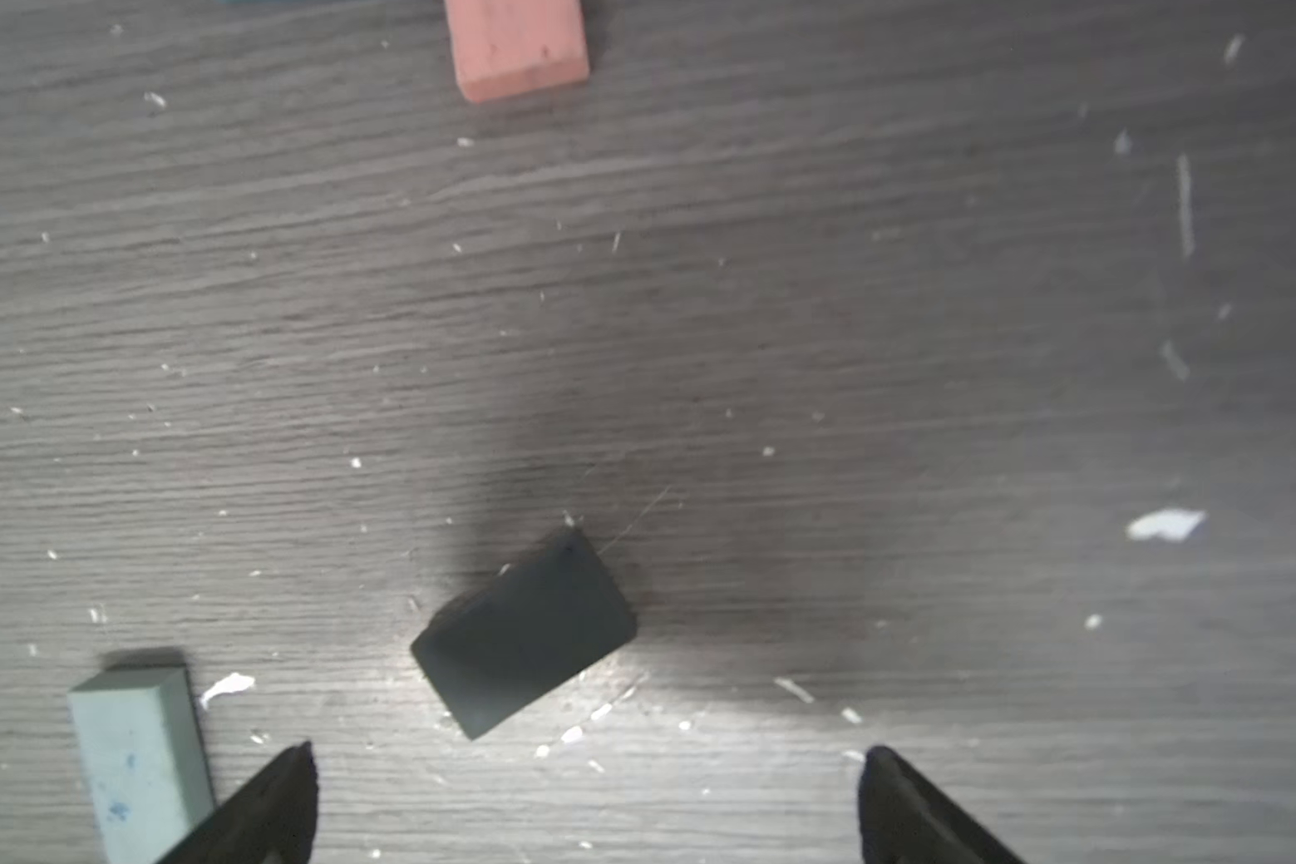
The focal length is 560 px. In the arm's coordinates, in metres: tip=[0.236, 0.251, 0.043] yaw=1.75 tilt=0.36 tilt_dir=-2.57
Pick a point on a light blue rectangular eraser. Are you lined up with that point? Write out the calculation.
Light blue rectangular eraser: pixel (145, 773)
Spot straight below the gripper: (623, 674)
Gap right in the picture ≈ -0.111 m
Gap up in the picture ≈ -0.026 m
Picture right, in the arm's axes = (cos(yaw), sin(yaw)) = (cos(1.75), sin(1.75)) = (-0.178, 0.984)
Picture up, in the arm's axes = (-sin(yaw), cos(yaw)) = (-0.984, -0.178)
Move = gap right * picture right + gap up * picture up = -0.111 * (-0.178, 0.984) + (-0.026) * (-0.984, -0.178) = (0.045, -0.105) m
Target = tip + move = (0.236, 0.251) + (0.045, -0.105) = (0.281, 0.146) m
Length of the move = sqrt(0.045^2 + (-0.105)^2) = 0.114 m
Lined up (within 0.02 m)? 0.114 >= 0.02, so no
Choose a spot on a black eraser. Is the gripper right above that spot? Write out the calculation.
Black eraser: pixel (517, 634)
Spot straight below the gripper: (623, 674)
Gap right in the picture ≈ -0.021 m
Gap up in the picture ≈ 0.012 m
Picture right, in the arm's axes = (cos(yaw), sin(yaw)) = (cos(1.75), sin(1.75)) = (-0.178, 0.984)
Picture up, in the arm's axes = (-sin(yaw), cos(yaw)) = (-0.984, -0.178)
Move = gap right * picture right + gap up * picture up = -0.021 * (-0.178, 0.984) + 0.012 * (-0.984, -0.178) = (-0.008, -0.023) m
Target = tip + move = (0.236, 0.251) + (-0.008, -0.023) = (0.228, 0.228) m
Length of the move = sqrt((-0.008)^2 + (-0.023)^2) = 0.024 m
Lined up (within 0.02 m)? 0.024 >= 0.02, so no
